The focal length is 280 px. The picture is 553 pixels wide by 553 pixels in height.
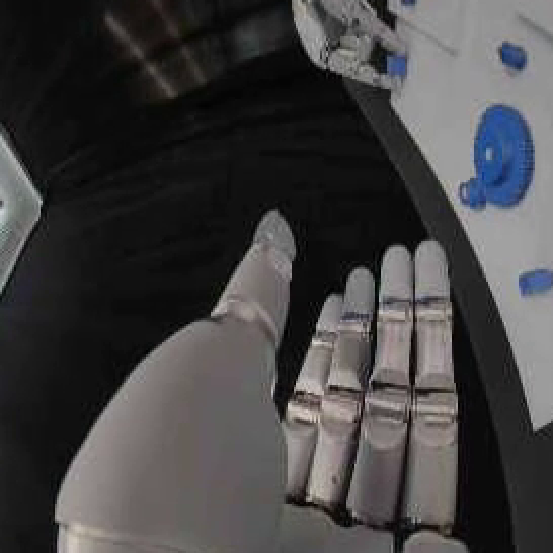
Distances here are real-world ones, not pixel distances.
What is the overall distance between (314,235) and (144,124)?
991 mm

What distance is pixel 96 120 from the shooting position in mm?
1137

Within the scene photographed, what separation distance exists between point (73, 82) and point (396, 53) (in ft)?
4.458

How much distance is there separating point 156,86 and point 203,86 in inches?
8.40

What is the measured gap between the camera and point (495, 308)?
208 millimetres

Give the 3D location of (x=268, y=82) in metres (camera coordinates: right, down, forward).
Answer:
(-0.024, -0.717, 1.187)

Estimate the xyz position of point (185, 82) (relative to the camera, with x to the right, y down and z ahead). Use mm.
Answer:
(-392, -730, 1143)

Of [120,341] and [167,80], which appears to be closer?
[120,341]

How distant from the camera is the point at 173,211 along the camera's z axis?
101.2 centimetres

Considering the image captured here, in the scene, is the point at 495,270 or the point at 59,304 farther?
the point at 59,304

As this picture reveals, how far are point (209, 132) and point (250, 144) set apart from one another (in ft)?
0.879

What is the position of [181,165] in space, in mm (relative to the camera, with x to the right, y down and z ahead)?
(-415, -413, 1185)

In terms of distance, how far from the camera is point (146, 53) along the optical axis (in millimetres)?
1008

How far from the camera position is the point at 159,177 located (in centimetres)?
116.8

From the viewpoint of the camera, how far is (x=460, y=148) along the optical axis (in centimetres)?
23.0

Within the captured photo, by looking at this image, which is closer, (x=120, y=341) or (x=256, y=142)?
(x=120, y=341)

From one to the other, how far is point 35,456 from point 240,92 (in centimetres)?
140.2

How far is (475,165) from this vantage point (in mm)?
189

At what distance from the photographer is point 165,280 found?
827mm

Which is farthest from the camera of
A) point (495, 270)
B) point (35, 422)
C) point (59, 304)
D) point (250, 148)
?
point (250, 148)

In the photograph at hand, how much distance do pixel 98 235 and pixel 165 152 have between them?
0.473 metres

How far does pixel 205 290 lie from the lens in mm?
781

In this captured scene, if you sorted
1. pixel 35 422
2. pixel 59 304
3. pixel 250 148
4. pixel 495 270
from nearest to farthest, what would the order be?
pixel 495 270, pixel 35 422, pixel 59 304, pixel 250 148
